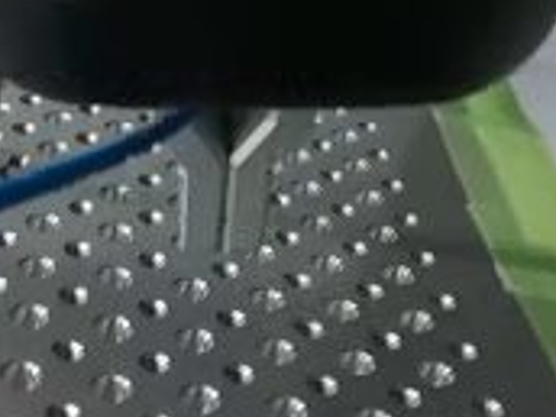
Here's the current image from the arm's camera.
Would you say the point at (337, 53) sits under 4.3 inches away from the camera? Answer: Yes
Is the camera closer to the point at (334, 121) than to the point at (63, 311)? Answer: No
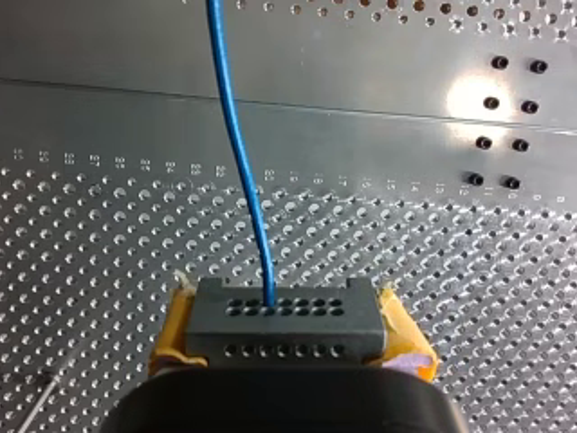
Would you say the point at (356, 190) sits under 9 inches away from the camera? Answer: No
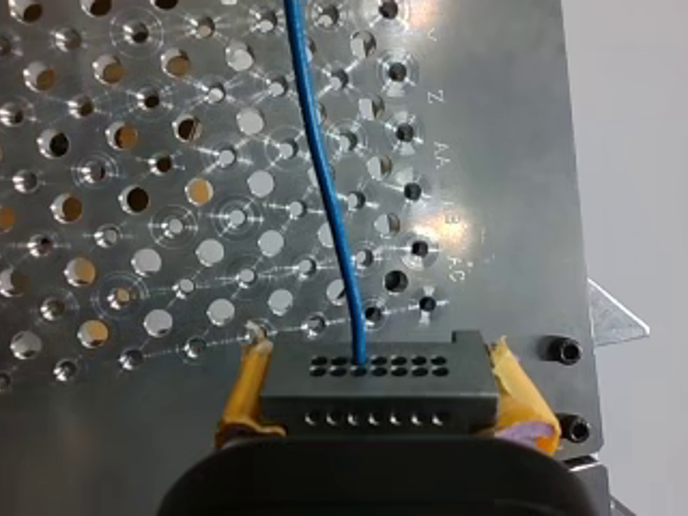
Would you say the point at (1, 304) sits under 10 inches away from the camera? Answer: Yes
